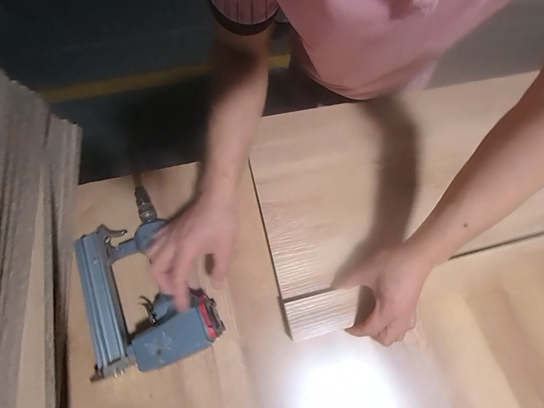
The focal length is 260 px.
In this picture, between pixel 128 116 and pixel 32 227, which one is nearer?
pixel 32 227

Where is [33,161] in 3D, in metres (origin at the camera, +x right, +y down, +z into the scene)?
(-0.345, -0.061, 0.380)

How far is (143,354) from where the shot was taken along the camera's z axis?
0.33 meters

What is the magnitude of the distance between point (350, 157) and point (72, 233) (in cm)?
49.0

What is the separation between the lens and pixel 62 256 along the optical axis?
402 mm

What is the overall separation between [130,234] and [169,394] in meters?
0.24

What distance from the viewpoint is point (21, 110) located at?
37.4cm

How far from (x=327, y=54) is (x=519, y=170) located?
251 millimetres

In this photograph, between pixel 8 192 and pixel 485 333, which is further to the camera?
pixel 485 333

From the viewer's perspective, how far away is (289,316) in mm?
376

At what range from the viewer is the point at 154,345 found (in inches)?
12.96

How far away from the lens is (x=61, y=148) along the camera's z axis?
0.45 meters

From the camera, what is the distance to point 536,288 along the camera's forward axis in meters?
0.43

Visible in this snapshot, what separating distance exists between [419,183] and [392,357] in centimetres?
29.6

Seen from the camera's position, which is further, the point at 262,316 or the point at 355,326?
the point at 262,316

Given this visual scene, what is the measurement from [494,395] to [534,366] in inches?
3.21

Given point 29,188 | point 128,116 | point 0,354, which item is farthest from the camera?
point 128,116

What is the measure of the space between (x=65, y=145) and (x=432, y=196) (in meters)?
0.67

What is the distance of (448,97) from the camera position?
23.85 inches

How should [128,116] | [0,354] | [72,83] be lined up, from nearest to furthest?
[0,354] < [72,83] < [128,116]

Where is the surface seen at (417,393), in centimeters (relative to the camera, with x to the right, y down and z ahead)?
(20.5, 26.9, 37.3)

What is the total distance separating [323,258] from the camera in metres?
0.43

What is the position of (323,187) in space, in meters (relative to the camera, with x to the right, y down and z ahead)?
(0.091, -0.030, 0.468)
